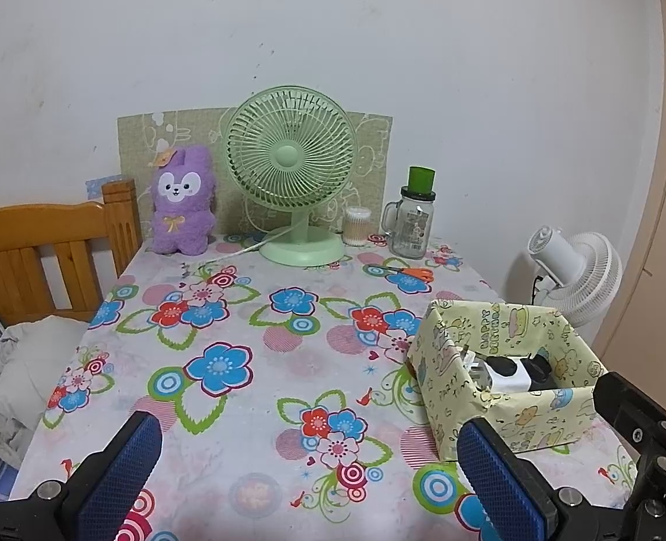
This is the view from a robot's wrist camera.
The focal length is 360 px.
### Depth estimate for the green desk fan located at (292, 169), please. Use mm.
About 540 millimetres.

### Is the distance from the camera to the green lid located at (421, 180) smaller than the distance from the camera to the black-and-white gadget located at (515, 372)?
no

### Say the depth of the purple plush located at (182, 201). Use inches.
The camera is 25.1 inches from the purple plush located at (182, 201).

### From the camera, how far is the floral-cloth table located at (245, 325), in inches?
It's roughly 19.0 inches from the lens.

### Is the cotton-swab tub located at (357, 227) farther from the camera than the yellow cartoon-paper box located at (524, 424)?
yes

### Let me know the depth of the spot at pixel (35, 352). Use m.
Close to 0.441 metres.

